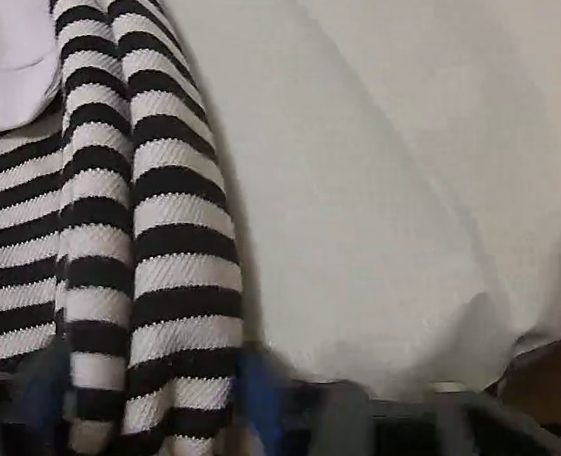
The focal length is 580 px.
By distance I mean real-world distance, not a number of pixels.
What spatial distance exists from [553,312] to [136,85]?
145 millimetres

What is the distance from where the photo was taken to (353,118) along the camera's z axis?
0.191m

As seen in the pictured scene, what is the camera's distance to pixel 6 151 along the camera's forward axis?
7.81 inches

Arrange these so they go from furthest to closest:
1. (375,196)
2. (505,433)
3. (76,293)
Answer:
(375,196), (76,293), (505,433)

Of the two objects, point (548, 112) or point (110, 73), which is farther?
point (548, 112)

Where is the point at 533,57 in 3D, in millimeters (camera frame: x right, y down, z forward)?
(95, -60, 193)

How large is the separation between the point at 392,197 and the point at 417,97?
3.7 cm

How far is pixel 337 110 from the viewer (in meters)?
0.192

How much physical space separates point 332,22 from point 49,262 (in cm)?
13.1

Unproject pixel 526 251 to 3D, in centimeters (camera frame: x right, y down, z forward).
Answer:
(7.9, 0.7, 17.4)

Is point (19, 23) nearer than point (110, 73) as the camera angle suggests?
No

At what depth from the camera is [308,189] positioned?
184 mm

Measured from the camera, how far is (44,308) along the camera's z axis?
17.8 centimetres

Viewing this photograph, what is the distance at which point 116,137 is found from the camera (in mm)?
146

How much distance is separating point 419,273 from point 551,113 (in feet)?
0.252

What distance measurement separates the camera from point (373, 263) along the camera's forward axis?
0.176 metres

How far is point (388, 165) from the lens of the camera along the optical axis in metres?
0.185

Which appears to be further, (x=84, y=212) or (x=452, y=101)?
(x=452, y=101)

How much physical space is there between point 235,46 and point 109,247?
0.104 m

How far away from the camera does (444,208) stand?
0.179 meters

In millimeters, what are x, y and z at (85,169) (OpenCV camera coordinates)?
(-49, -15, 139)

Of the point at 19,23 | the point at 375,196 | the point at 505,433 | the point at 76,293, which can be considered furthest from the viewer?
the point at 19,23

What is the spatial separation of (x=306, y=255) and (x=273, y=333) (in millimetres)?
26
